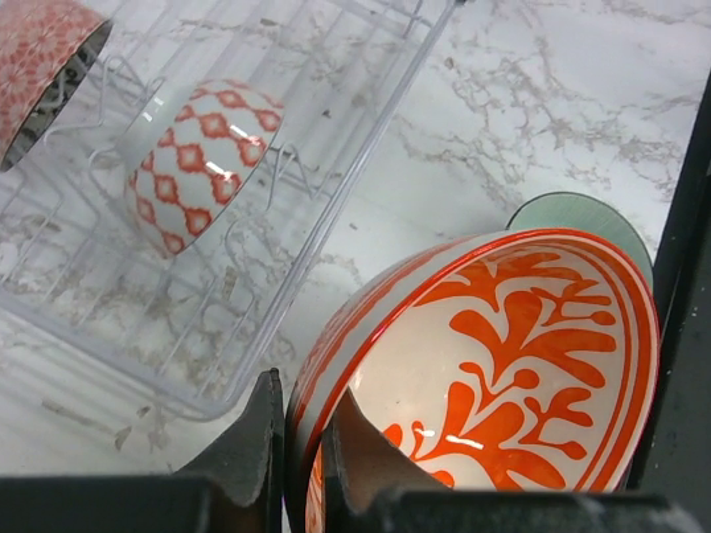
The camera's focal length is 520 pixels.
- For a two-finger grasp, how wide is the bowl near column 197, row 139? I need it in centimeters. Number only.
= 9.7
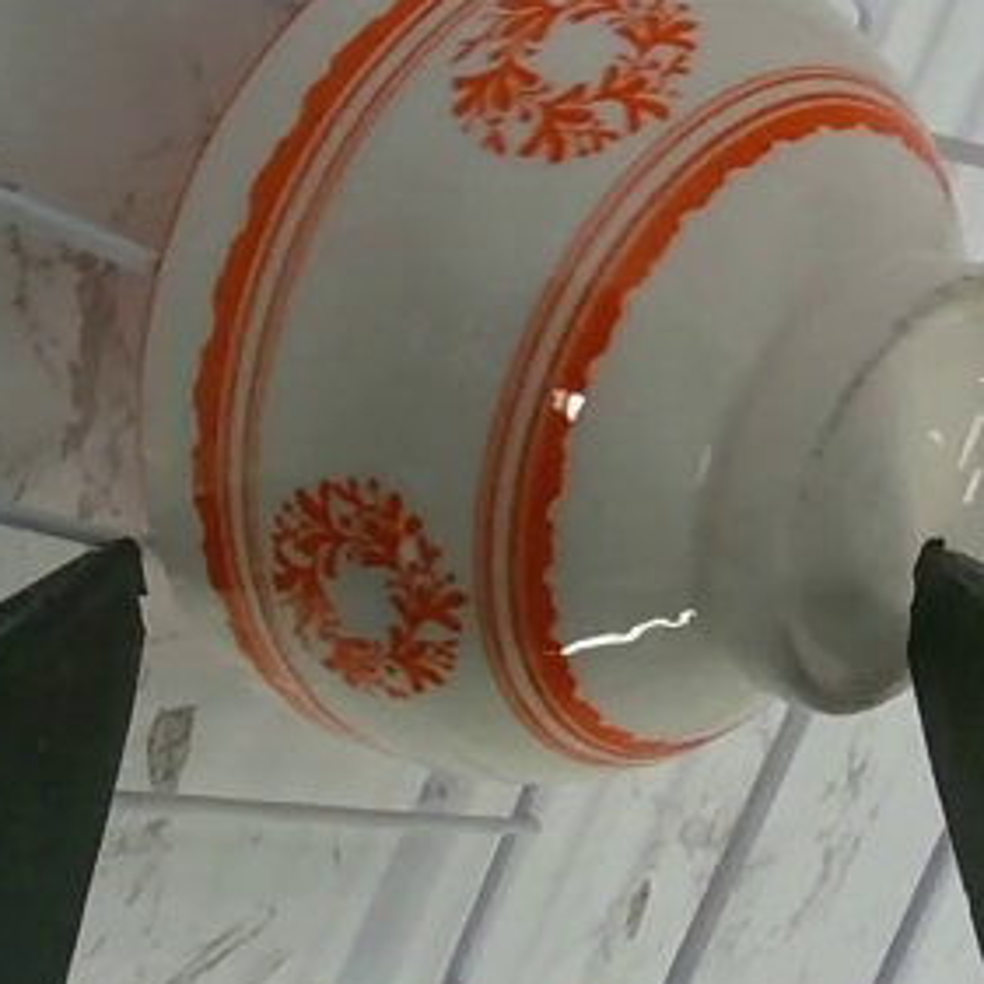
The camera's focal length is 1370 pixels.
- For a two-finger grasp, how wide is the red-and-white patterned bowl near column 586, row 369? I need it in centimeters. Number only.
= 8.8
